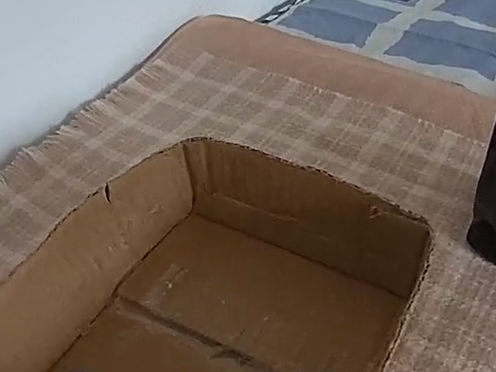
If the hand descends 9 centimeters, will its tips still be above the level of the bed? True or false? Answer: True.
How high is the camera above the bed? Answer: 25.6 centimeters.
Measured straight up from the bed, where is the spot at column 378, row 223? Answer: 5.0 centimeters.
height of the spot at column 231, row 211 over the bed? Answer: 1.7 centimeters.
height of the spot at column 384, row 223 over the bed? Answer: 5.2 centimeters.
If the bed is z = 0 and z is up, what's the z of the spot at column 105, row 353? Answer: 0.0 centimeters.
